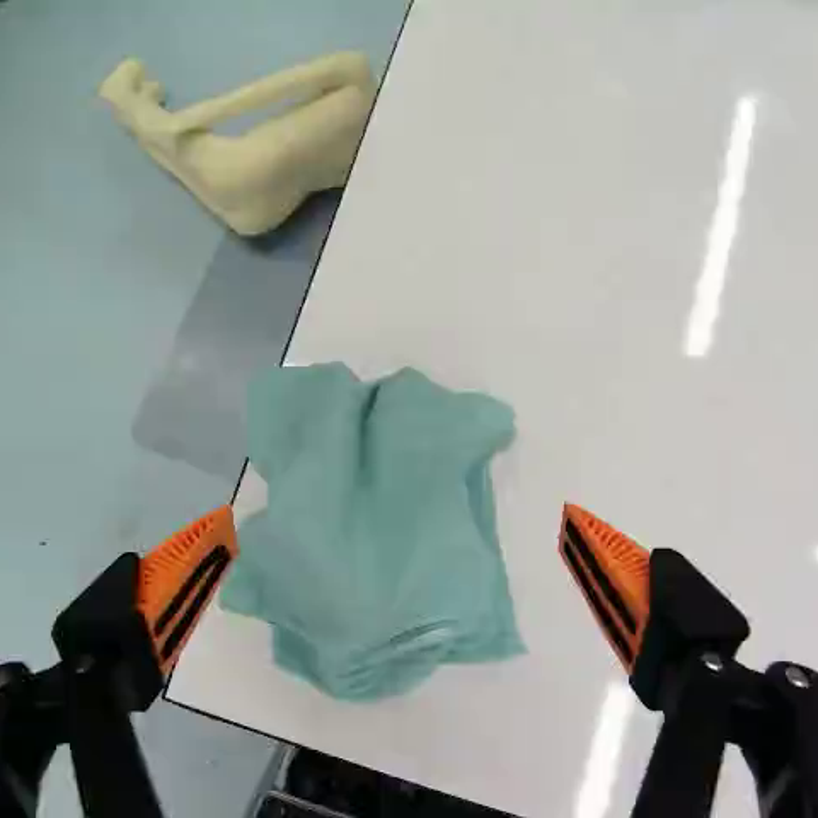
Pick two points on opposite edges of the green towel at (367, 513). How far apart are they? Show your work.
Real size ~ 19.8 cm
Edges: (362, 383), (375, 698)
Size in the image = sqrt((375 - 362)**2 + (698 - 383)**2) = 315 px
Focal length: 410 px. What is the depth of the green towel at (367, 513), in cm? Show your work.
Distance from the camera = focal length * real size / size in the image = 410 * 19.8 / 315 = 25.8 cm
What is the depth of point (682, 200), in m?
0.342
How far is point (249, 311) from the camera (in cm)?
113.6
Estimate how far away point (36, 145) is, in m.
1.247
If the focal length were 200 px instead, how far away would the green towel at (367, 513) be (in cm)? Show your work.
Distance from the camera = focal length * real size / size in the image = 200 * 19.8 / 315 = 12.6 cm
